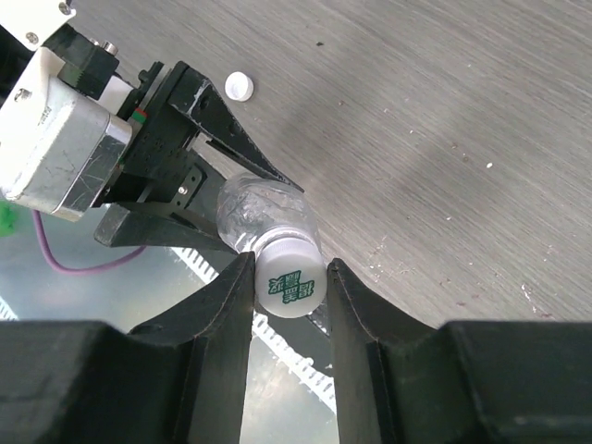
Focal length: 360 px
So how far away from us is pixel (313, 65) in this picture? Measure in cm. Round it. It's 39 cm away.
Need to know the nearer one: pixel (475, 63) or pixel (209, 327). It looks like pixel (209, 327) is nearer.
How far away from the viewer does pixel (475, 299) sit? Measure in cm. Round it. I'd say 36 cm.
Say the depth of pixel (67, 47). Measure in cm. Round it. About 11 cm from the camera.
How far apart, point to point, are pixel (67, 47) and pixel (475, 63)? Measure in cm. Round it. Just about 34 cm.
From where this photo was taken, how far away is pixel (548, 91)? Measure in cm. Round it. The camera is 32 cm from pixel (548, 91).
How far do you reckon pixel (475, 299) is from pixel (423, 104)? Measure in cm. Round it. The distance is about 20 cm.
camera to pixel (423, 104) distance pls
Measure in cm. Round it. Pixel (423, 104) sits about 36 cm away.
